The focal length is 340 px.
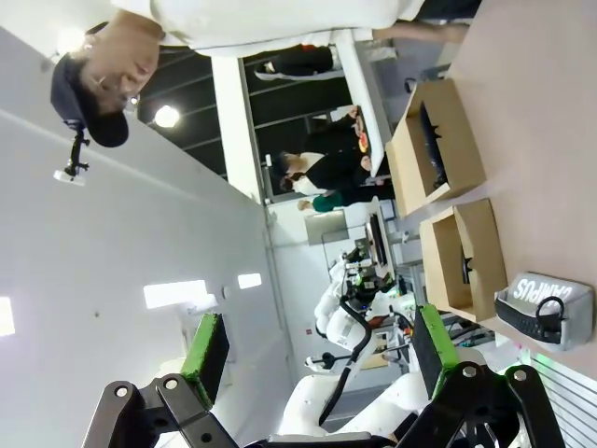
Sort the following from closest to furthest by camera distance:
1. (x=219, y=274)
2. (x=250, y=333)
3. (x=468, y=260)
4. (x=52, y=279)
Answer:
(x=468, y=260)
(x=52, y=279)
(x=219, y=274)
(x=250, y=333)

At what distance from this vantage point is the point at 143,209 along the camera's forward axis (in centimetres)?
254.7

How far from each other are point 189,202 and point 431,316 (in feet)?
11.610

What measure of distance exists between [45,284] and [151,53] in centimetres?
150.8

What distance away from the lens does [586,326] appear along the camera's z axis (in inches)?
12.25

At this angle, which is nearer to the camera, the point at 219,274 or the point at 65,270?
the point at 65,270

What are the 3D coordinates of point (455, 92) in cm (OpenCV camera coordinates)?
(33.4, -29.5, 63.0)

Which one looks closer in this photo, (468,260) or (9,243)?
(468,260)

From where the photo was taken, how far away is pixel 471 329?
2.247 m

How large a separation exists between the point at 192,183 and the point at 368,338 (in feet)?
9.992

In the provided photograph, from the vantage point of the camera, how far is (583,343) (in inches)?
12.43

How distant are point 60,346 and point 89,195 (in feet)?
3.242

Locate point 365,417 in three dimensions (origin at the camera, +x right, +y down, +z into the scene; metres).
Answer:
(0.184, 0.512, 0.832)

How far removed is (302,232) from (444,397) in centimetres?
603.1

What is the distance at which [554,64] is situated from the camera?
305 millimetres

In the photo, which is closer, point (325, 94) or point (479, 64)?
point (479, 64)

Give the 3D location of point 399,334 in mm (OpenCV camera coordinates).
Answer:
(895, 908, 2830)

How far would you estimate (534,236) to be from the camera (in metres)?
0.467

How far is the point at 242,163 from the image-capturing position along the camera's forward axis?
5660 mm

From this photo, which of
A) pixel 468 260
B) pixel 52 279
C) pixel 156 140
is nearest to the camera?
pixel 468 260

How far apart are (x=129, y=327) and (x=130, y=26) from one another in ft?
6.704

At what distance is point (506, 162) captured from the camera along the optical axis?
514mm

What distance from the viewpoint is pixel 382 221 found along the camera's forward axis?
7.482 feet
